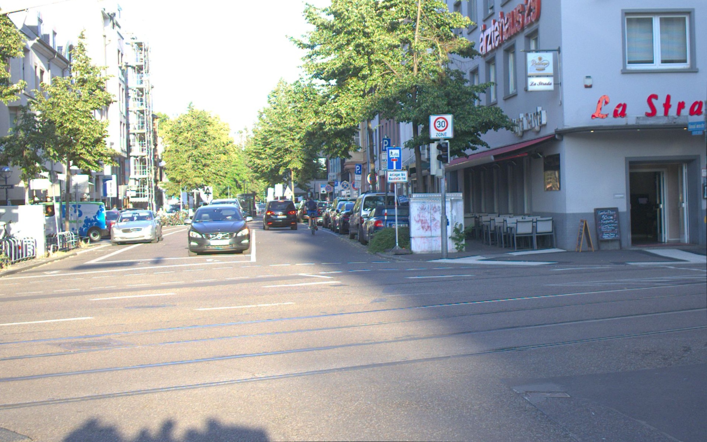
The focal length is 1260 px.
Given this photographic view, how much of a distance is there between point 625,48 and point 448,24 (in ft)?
21.0

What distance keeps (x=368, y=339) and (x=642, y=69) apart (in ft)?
74.4

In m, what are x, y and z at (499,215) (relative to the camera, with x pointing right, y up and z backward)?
(4.71, 0.04, -40.18)

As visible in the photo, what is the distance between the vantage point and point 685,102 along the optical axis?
33.7 metres

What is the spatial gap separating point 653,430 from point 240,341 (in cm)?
608

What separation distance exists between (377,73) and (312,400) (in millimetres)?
28507

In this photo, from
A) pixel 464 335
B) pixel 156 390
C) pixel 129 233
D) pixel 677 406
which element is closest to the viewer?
pixel 677 406

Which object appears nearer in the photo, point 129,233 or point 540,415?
point 540,415

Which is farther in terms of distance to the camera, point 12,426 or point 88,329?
point 88,329

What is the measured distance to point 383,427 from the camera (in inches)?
315

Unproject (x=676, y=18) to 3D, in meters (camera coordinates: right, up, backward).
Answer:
(8.84, 5.34, -34.32)

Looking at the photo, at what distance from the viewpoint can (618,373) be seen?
10409mm

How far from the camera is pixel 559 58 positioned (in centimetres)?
3376

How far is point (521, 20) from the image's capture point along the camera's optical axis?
40189 millimetres

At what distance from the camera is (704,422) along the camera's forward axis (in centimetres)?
805

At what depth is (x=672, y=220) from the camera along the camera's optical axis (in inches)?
1426

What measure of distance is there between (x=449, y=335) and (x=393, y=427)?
17.9ft

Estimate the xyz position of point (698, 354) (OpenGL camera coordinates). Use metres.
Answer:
(3.14, -1.24, -11.39)

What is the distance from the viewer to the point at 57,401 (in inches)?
368

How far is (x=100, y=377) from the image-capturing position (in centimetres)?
1069

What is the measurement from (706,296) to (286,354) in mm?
7802

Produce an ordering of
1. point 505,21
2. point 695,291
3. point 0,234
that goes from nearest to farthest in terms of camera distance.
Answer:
1. point 695,291
2. point 0,234
3. point 505,21
